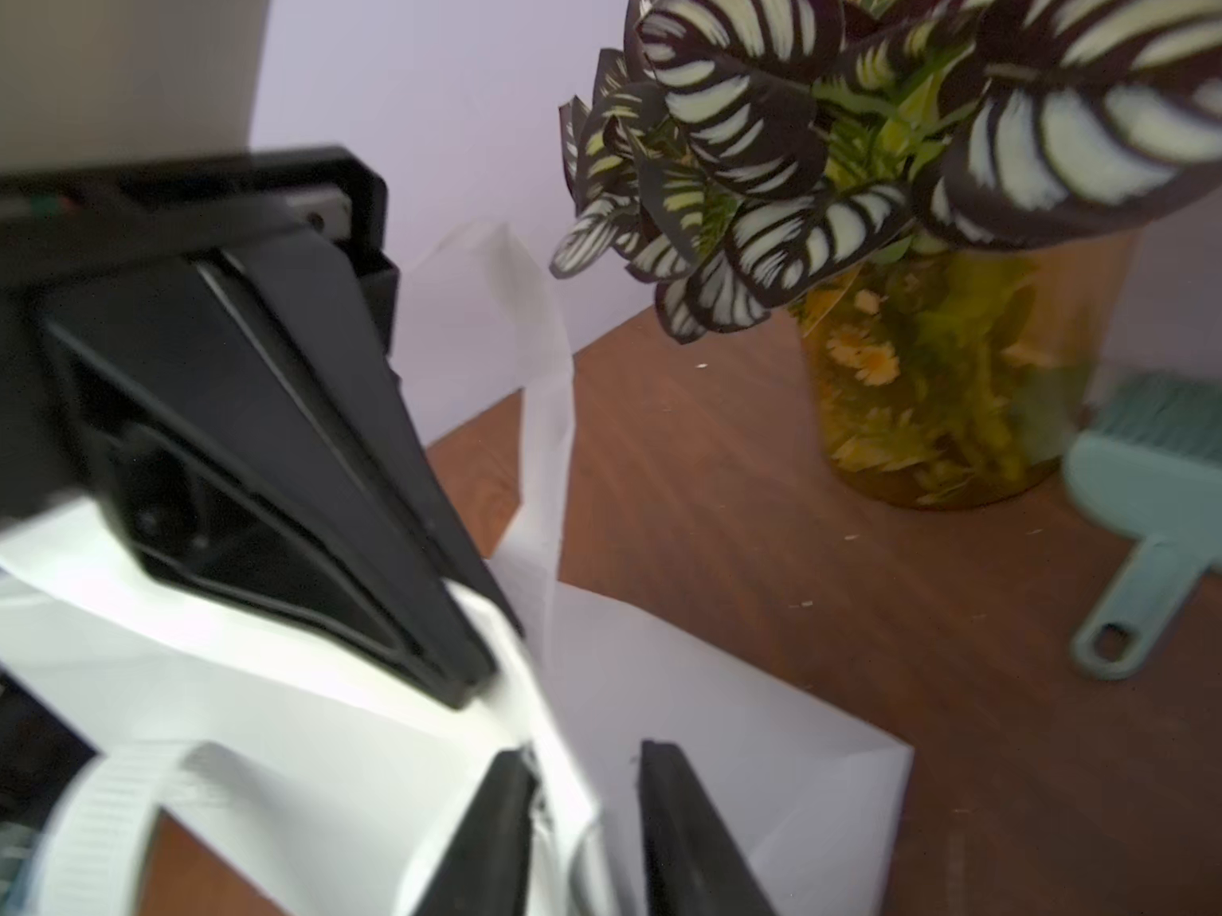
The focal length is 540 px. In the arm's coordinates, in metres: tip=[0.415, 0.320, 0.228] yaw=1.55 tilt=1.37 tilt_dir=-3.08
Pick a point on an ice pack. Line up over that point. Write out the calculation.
Ice pack: at (563, 788)
Spot straight below the gripper: (568, 780)
Offset right in the image: about 0.006 m
Offset up in the image: about -0.008 m
Image right, in the arm's axes = (cos(yaw), sin(yaw)) = (cos(1.55), sin(1.55)) = (0.021, 1.000)
Image up, in the arm's axes = (-sin(yaw), cos(yaw)) = (-1.000, 0.021)
Move = offset right * image right + offset up * image up = 0.006 * (0.021, 1.000) + (-0.008) * (-1.000, 0.021) = (0.008, 0.006) m
New position = tip + move = (0.415, 0.320) + (0.008, 0.006) = (0.423, 0.326) m
Length of the move = sqrt(0.008^2 + 0.006^2) = 0.010 m
Lined up before moving (within 0.02 m)? 0.010 < 0.02, so yes
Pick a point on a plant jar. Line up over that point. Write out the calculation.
Plant jar: at (936, 389)
Spot straight below the gripper: (568, 780)
Offset right in the image: about 0.161 m
Offset up in the image: about 0.207 m
Image right, in the arm's axes = (cos(yaw), sin(yaw)) = (cos(1.55), sin(1.55)) = (0.021, 1.000)
Image up, in the arm's axes = (-sin(yaw), cos(yaw)) = (-1.000, 0.021)
Move = offset right * image right + offset up * image up = 0.161 * (0.021, 1.000) + 0.207 * (-1.000, 0.021) = (-0.204, 0.165) m
New position = tip + move = (0.415, 0.320) + (-0.204, 0.165) = (0.211, 0.485) m
Length of the move = sqrt((-0.204)^2 + 0.165^2) = 0.262 m
Lined up before moving (within 0.02 m)? 0.262 >= 0.02, so no
